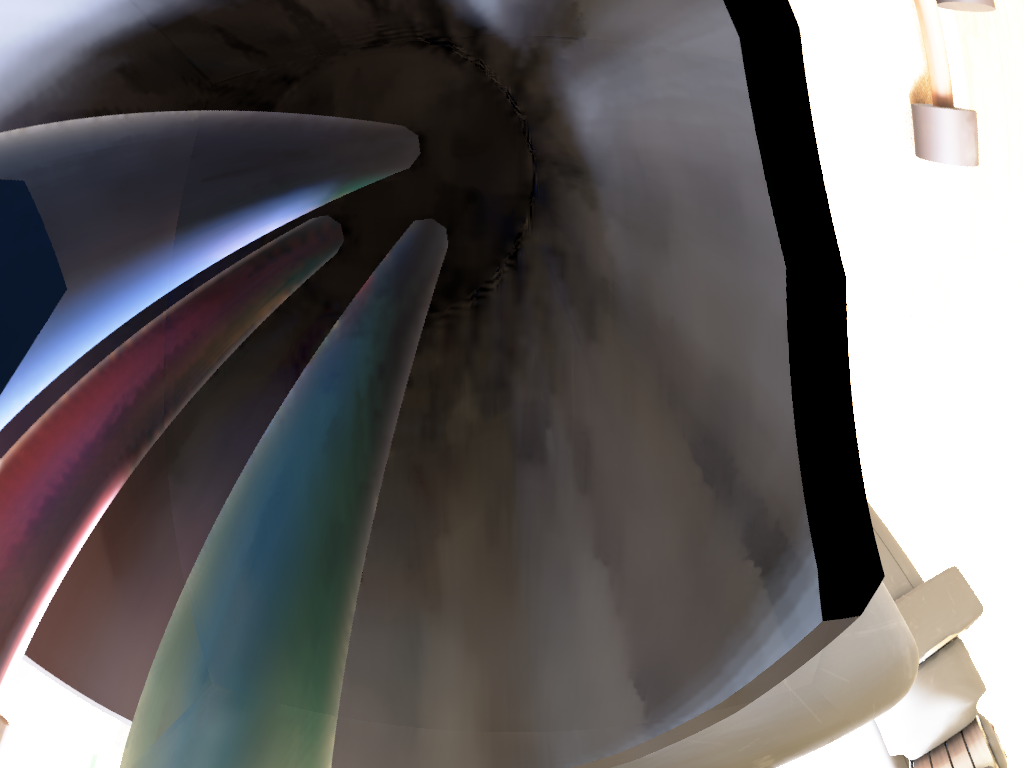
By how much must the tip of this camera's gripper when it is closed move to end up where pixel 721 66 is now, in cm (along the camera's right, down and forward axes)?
(1.5, -0.8, -14.0)

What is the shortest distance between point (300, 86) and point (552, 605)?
0.139 meters

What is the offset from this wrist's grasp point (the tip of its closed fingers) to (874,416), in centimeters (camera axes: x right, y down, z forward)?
(129.9, 12.2, 105.6)

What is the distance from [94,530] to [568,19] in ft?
0.280

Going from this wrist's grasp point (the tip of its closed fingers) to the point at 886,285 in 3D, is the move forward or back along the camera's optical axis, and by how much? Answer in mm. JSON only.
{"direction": "forward", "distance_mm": 379}

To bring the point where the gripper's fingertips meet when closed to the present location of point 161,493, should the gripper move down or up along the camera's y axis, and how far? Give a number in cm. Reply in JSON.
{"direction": "down", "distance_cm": 2.4}

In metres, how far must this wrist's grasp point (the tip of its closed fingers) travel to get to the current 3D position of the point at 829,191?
0.584

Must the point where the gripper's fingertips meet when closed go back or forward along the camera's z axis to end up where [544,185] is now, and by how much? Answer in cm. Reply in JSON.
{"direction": "back", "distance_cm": 6.6}

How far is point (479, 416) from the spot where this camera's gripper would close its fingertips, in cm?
8.2

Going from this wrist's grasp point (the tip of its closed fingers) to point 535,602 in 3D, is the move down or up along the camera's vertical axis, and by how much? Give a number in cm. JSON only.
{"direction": "down", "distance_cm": 2.6}

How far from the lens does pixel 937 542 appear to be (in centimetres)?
186.4

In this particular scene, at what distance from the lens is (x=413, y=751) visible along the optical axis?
0.033 meters

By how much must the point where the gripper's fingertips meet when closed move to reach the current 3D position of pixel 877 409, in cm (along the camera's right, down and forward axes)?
(129.8, 9.6, 104.0)

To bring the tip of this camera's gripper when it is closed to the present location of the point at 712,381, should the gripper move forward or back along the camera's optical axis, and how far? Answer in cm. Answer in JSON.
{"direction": "back", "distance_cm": 13.1}

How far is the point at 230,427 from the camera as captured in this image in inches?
3.00

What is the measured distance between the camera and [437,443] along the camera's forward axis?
7.5 cm

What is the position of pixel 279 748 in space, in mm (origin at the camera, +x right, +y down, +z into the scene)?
(-11, 17, 14)

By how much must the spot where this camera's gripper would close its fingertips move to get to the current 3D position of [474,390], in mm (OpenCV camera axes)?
(-1, 7, -73)

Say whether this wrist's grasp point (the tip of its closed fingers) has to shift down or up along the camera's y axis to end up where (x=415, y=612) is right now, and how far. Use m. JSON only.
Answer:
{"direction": "down", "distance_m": 0.034}

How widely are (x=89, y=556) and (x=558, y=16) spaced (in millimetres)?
86
